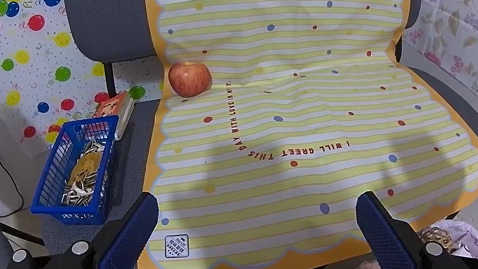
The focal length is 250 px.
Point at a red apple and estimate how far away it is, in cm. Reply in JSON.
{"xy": [189, 78], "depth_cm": 44.7}
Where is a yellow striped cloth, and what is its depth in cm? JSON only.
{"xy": [286, 109], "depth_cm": 41.4}
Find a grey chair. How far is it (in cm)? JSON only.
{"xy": [103, 11], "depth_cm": 37.7}
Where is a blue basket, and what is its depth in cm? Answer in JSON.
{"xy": [77, 172], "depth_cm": 29.7}
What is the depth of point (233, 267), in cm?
23.8
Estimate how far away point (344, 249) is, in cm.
26.1
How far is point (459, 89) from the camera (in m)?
0.594
